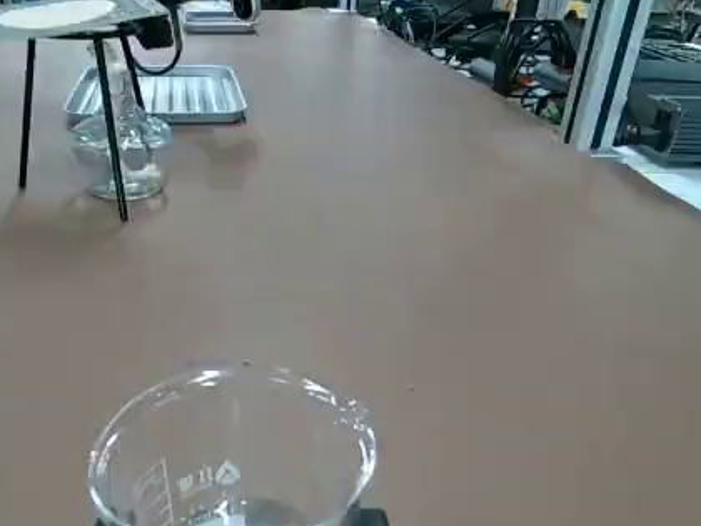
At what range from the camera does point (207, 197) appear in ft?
1.680

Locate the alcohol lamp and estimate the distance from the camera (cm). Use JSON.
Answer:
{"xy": [146, 154], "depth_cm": 48.7}

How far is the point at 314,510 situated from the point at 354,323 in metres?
0.202

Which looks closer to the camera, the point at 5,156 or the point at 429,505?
the point at 429,505

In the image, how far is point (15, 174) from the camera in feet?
1.745

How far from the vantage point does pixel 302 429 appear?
16.4 centimetres

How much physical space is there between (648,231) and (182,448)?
453 millimetres

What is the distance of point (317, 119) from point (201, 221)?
0.312m

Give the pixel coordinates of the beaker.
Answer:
[229, 453]

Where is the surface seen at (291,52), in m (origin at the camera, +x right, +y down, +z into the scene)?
(-0.105, -0.360, 1.131)

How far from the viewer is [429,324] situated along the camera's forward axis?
0.367m

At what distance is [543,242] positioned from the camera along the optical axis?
1.584 ft

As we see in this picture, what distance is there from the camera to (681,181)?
65.2 centimetres

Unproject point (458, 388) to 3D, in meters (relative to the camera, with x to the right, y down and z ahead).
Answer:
(0.051, 0.061, 0.316)

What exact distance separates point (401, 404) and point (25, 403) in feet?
0.564

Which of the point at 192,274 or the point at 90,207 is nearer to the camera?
the point at 192,274

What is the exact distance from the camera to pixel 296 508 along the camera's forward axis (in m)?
0.165

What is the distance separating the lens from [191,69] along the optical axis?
2.890 ft

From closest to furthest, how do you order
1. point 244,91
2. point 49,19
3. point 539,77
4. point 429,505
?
point 429,505 < point 49,19 < point 244,91 < point 539,77

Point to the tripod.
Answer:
(27,114)
